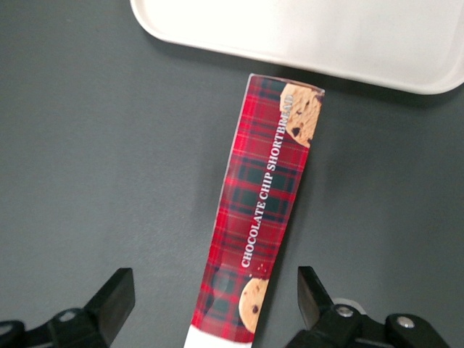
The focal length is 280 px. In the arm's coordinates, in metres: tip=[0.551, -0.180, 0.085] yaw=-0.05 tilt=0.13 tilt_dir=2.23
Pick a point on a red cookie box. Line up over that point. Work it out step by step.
Red cookie box: pixel (263, 217)
Spot straight below the gripper: (213, 267)
Gap right in the image ~ 0.029 m
Gap up in the image ~ 0.033 m
Image right, in the arm's axes = (cos(yaw), sin(yaw)) = (cos(-0.05), sin(-0.05)) = (0.999, -0.050)
Image up, in the arm's axes = (-sin(yaw), cos(yaw)) = (0.050, 0.999)
Move = gap right * image right + gap up * image up = 0.029 * (0.999, -0.050) + 0.033 * (0.050, 0.999) = (0.031, 0.032) m
Goal = tip + move = (0.551, -0.180) + (0.031, 0.032) = (0.582, -0.148) m
Distance to move = sqrt(0.031**2 + 0.032**2) = 0.045 m
Lined up to begin with (within 0.02 m)? 0.045 >= 0.02, so no
